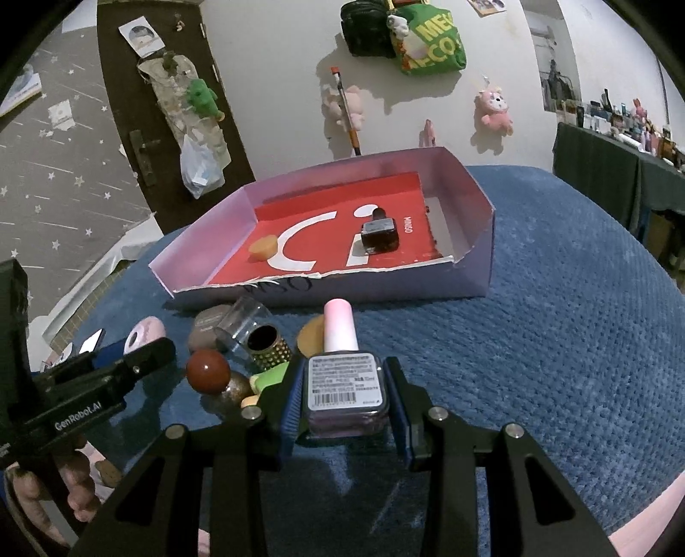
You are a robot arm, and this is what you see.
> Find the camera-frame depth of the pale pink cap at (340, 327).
About 13.4 cm.
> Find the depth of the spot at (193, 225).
About 29.0 cm.
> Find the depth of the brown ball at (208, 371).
About 12.3 cm.
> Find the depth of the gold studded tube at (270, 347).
About 15.1 cm.
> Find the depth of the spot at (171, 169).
About 85.4 cm.
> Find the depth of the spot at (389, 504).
About 9.4 cm.
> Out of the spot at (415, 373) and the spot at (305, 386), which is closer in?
The spot at (305, 386).
